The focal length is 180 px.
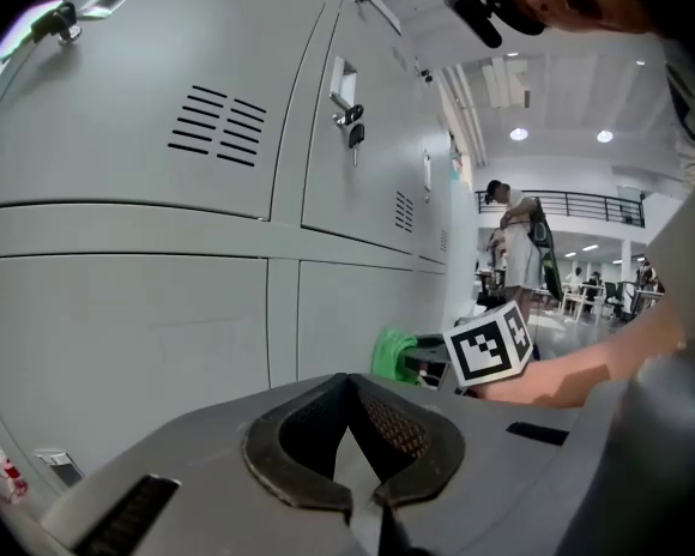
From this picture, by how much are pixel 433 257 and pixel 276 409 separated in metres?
0.481

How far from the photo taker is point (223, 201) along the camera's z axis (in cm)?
10.9

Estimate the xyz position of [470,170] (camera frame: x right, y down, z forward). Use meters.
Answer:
(3.263, -2.872, 3.937)

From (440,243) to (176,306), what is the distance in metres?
0.576

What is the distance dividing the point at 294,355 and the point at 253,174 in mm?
167

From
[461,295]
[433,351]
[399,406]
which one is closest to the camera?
[399,406]

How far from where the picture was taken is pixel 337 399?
0.088 metres

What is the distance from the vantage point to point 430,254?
44.0 centimetres

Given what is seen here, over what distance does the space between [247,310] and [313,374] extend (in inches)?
4.32

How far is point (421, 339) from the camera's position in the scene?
0.925ft

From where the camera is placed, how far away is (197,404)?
0.321ft

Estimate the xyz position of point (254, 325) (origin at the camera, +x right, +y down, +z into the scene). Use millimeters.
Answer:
(-76, 39, 136)

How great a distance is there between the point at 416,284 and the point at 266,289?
32.3cm

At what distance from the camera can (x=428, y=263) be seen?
16.96 inches

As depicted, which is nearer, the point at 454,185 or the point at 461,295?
the point at 454,185

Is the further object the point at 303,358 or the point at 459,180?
the point at 459,180

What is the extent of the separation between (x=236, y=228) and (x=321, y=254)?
85 millimetres

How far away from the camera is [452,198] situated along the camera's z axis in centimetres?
60.3

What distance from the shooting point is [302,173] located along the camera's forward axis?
15.5cm

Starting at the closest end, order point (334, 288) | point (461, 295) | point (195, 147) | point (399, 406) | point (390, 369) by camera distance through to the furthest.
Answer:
1. point (399, 406)
2. point (195, 147)
3. point (334, 288)
4. point (390, 369)
5. point (461, 295)

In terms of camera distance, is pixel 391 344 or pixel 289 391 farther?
pixel 391 344

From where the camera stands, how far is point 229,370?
0.393 ft

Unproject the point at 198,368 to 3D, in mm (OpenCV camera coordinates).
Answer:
(-111, 67, 102)
